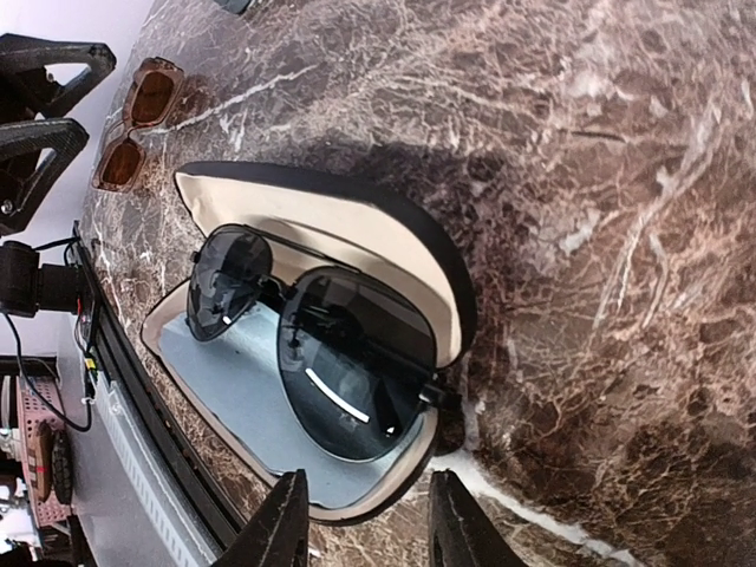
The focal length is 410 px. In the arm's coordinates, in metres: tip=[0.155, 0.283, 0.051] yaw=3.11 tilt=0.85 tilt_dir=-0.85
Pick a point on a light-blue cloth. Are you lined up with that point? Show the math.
Light-blue cloth: pixel (229, 371)
Where the gripper would land if lowered straight down: (397, 476)
Gap right in the picture ≈ -0.083 m
Gap up in the picture ≈ 0.025 m
Picture right, in the arm's axes = (cos(yaw), sin(yaw)) = (cos(3.11), sin(3.11)) = (-1.000, 0.032)
Picture up, in the arm's axes = (-sin(yaw), cos(yaw)) = (-0.032, -1.000)
Move = gap right · picture right + gap up · picture up = -0.083 · (-1.000, 0.032) + 0.025 · (-0.032, -1.000) = (0.082, -0.028) m
New position = tip + move = (0.155, 0.283) + (0.082, -0.028) = (0.237, 0.255) m
Length of the move = √(0.082² + (-0.028)²) = 0.087 m
Lined up (within 0.02 m)? 0.087 ≥ 0.02, so no
